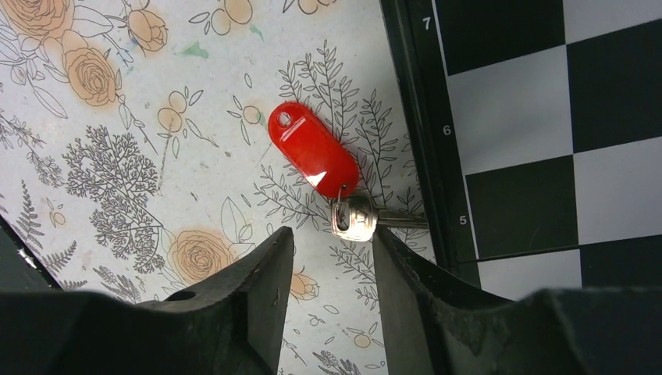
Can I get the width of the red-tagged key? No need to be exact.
2 centimeters

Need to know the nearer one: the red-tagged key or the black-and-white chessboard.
The black-and-white chessboard

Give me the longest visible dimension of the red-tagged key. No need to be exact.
5 centimeters

